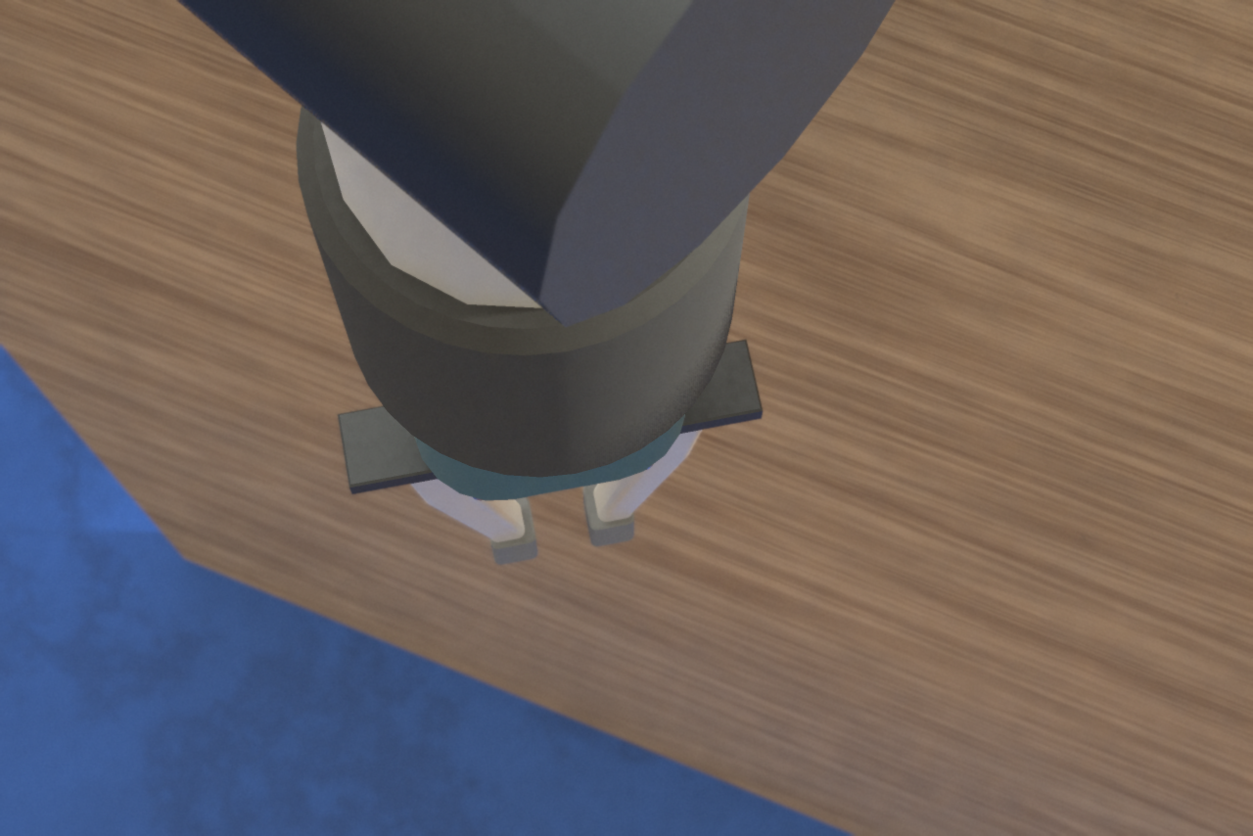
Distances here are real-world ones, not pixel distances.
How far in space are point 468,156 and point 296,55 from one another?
2.6 centimetres

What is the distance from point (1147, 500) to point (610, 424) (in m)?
0.32

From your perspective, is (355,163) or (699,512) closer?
(355,163)

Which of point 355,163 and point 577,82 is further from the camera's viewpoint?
point 355,163

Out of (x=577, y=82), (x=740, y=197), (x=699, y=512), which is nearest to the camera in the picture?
(x=577, y=82)

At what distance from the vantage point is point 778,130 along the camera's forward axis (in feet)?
0.89

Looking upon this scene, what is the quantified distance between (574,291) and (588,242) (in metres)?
0.01

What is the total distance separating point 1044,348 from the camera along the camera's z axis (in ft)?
1.82

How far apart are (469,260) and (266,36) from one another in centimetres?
6.2

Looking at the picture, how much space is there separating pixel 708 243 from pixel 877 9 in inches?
2.21

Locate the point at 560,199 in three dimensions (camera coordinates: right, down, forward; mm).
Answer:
(-7, -23, 221)

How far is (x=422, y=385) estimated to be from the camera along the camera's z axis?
0.34 meters

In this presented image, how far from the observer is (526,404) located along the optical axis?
0.33 meters

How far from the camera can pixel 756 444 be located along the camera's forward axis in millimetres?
732

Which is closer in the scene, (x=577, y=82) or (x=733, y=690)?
(x=577, y=82)

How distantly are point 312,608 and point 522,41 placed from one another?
131.0 cm

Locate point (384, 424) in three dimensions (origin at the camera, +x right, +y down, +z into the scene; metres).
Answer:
(-0.050, 0.001, 0.441)

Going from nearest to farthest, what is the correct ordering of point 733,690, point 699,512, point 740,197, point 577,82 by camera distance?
point 577,82
point 740,197
point 699,512
point 733,690

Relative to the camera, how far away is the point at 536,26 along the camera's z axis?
0.21 metres

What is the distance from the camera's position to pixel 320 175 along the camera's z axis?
0.32 m

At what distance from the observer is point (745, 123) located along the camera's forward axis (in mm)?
256

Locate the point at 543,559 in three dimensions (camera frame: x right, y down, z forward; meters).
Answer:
(-0.040, 0.069, 1.042)

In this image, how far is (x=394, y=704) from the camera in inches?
58.69
